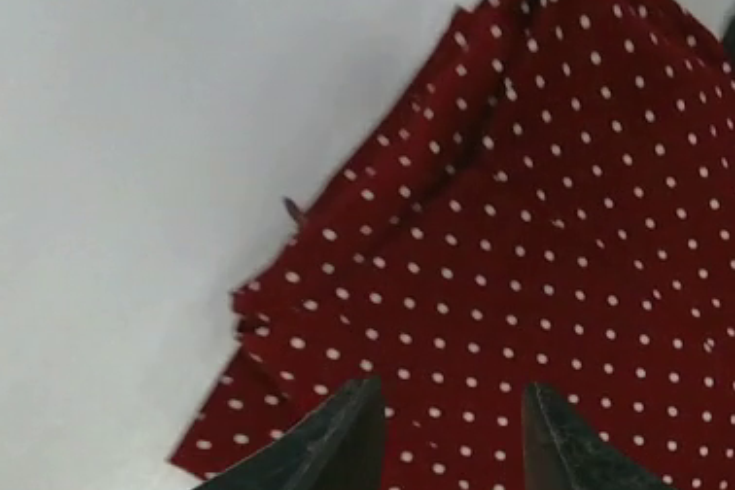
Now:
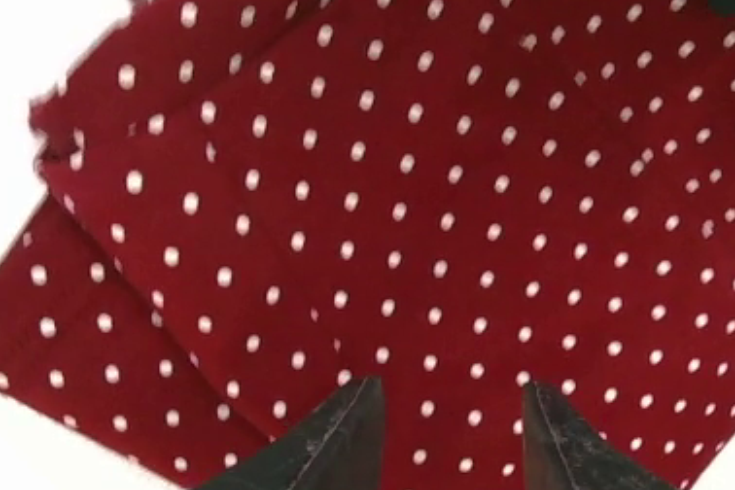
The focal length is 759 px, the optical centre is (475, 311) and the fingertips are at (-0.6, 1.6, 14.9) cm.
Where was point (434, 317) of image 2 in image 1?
[502, 423]
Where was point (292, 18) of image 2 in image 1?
[395, 226]
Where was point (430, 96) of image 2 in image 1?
[490, 267]
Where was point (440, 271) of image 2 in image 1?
[505, 389]
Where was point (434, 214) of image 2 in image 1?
[498, 349]
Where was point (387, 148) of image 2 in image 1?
[462, 305]
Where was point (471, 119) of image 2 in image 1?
[520, 280]
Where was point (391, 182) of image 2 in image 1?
[466, 329]
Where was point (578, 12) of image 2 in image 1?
[594, 198]
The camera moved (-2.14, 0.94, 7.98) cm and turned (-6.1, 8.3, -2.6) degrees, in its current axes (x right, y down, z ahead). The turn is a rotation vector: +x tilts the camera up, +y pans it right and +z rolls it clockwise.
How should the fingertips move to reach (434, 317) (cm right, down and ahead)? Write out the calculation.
Match in image 1: (502, 423)
Lens distortion: small
Corrected for the turn = (502, 423) rotated by (6.1, -8.3, 2.6) degrees = (389, 340)
Disparity in x = 389 − 434 = -45 px
Pixels from centre = 389 − 475 = -86 px
Depth = (focal length × move right − pixels from centre × move ahead) / disparity = (759 × (-2.14) − (-86) × 7.98) / (-45) = (-1624.26 − (-686.28)) / (-45) = -937.98 / (-45) = 20.8 cm
Right of the camera = (x − centre x) × depth / focal length = (434 − 475) × 20.8 / 759 = -1.1 cm
Down from the camera = (y − centre y) × depth / focal length = (317 − 311) × 20.8 / 759 = 0.2 cm
From the fingertips = (right, down, depth) − fingertips = (-1.1, 0.2, 20.8) − (-0.6, 1.6, 14.9) = (-0.5, -1.4, 5.9) cm
Between the fingers? no
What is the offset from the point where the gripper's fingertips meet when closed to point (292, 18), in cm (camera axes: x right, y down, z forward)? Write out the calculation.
Match in image 1: (395, 226)
Lens distortion: small
Corrected for the turn = (395, 226) rotated by (6.1, -8.3, 2.6) degrees = (285, 133)
Disparity in y = 133 − 18 = 115 px
Pixels from centre = 133 − 311 = -178 px
Depth = (focal length × move down − pixels from centre × move ahead) / disparity = (759 × 0.94 − (-178) × 7.98) / 115 = (713.46 − (-1420.44)) / 115 = 2133.9 / 115 = 18.6 cm
Right of the camera = (x − centre x) × depth / focal length = (292 − 475) × 18.6 / 759 = -4.5 cm
Down from the camera = (y − centre y) × depth / focal length = (18 − 311) × 18.6 / 759 = -7.2 cm
From the fingertips = (right, down, depth) − fingertips = (-4.5, -7.2, 18.6) − (-0.6, 1.6, 14.9) = (-3.9, -8.8, 3.7) cm
Between the fingers? no
